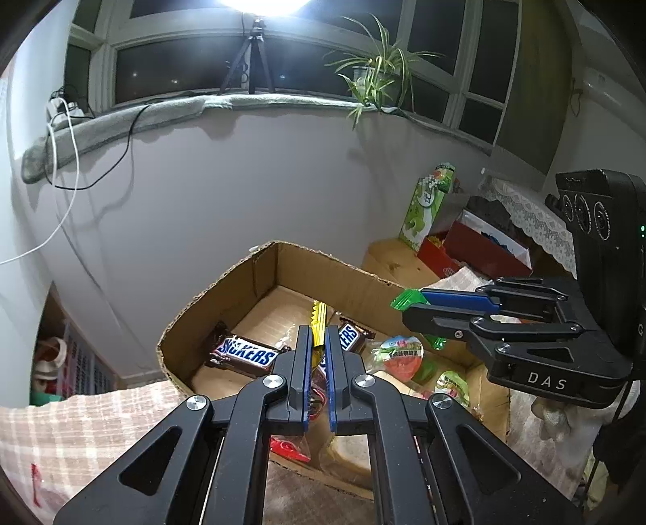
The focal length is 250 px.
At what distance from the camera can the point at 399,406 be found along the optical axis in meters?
0.065

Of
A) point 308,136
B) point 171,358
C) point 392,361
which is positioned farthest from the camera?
point 308,136

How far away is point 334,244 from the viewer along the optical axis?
741 millimetres

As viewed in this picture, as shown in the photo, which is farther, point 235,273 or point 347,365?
point 235,273

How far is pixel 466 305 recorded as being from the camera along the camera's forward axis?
0.465ft

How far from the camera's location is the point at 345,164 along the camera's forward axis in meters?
0.577

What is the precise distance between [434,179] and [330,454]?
2.583ft

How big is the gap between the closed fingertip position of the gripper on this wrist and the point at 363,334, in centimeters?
10.3

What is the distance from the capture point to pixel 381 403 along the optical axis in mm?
67

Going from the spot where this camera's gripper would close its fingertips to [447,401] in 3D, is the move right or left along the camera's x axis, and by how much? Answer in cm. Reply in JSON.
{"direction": "right", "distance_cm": 4.2}

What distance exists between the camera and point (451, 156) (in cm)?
73.9

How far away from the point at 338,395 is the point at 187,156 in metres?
0.481

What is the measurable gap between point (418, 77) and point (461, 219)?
1.261m

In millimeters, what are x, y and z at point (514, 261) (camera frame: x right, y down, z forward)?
(578, -19, 566)

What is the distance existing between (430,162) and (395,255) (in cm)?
34.1

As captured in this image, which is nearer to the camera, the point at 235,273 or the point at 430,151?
the point at 235,273

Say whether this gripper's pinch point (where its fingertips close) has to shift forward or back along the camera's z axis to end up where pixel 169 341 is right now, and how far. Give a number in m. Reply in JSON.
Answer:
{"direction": "forward", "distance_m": 0.019}

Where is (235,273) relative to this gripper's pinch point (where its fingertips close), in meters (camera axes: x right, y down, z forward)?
(-0.073, -0.030, 0.079)

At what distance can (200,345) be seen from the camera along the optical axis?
18.8 cm

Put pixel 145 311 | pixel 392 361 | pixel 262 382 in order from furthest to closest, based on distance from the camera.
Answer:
pixel 145 311, pixel 392 361, pixel 262 382

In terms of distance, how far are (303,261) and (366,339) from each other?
0.098 meters

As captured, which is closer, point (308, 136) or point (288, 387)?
point (288, 387)

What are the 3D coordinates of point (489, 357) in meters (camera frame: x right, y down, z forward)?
(0.076, 0.040, 0.086)

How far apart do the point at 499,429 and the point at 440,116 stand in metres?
2.107

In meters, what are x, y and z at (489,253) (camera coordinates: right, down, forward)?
(0.513, -0.046, 0.616)

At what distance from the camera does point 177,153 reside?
37.8cm

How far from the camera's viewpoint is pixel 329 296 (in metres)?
0.257
